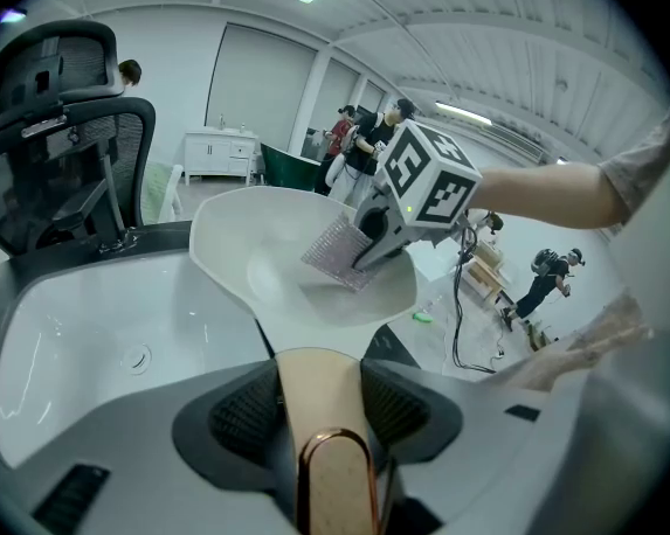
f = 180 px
Input: Work out how far the spot at pixel (344, 237) is from the spot at pixel (166, 354). In m, please. Leave out the unit.
Output: 0.3
Input: What is the Euclidean distance between the spot at pixel (441, 301) and the spot at pixel (190, 176)? In m, please. Leave out the unit.
Output: 4.0
Input: Say the depth of the spot at pixel (391, 197). In m, please. Leave out the unit.
Output: 0.2
